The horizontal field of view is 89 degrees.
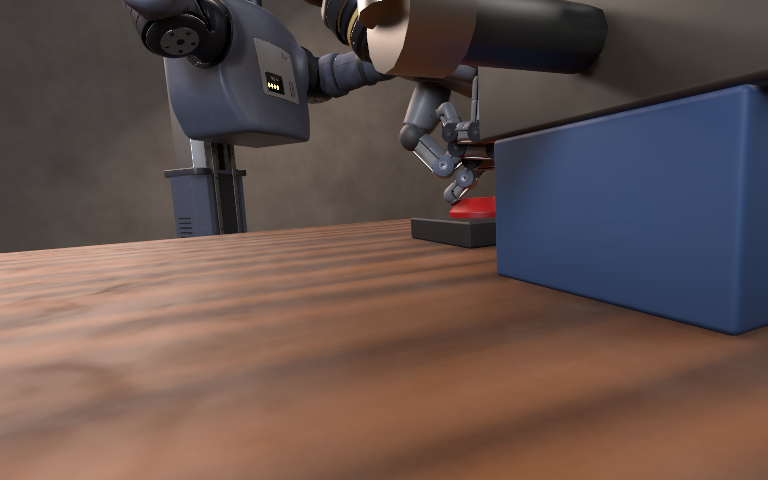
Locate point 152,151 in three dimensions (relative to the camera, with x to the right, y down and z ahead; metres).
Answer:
(-1.218, -0.466, 2.052)

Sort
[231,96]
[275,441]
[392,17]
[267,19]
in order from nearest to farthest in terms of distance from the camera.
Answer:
[275,441], [392,17], [231,96], [267,19]

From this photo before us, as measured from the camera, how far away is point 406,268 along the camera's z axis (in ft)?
0.673

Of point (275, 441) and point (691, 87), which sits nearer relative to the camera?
point (275, 441)

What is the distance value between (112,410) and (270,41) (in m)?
0.891

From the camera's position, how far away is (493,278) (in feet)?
0.563

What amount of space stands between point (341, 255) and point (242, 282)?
81mm

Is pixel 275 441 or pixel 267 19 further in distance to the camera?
pixel 267 19

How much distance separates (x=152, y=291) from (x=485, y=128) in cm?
17.1

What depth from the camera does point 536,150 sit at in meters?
0.147

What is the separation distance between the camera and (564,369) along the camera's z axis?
84 millimetres

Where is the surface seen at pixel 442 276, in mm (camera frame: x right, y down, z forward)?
(27, 17, 181)

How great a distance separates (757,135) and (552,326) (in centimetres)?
6.5

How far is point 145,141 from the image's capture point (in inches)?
80.17

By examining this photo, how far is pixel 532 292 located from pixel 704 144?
0.229ft

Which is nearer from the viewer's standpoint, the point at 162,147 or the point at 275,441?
the point at 275,441

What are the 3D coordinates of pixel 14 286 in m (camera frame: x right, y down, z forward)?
(-0.205, 0.026, 0.216)

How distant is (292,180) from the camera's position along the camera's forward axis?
2345 mm

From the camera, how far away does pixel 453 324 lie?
4.57 inches

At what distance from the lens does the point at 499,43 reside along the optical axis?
10.5 centimetres

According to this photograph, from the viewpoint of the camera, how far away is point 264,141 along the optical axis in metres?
0.902

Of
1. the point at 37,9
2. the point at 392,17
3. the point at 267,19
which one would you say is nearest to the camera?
the point at 392,17

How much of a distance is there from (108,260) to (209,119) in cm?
54.8
